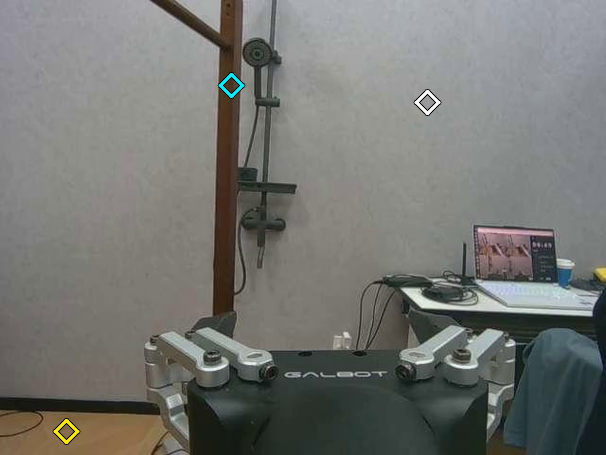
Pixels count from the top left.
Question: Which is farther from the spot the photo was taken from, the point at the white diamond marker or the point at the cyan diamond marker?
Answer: The point at the white diamond marker

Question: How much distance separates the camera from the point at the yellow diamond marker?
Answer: 5.4 feet

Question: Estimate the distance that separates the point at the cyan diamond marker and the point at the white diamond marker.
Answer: 3.8 feet

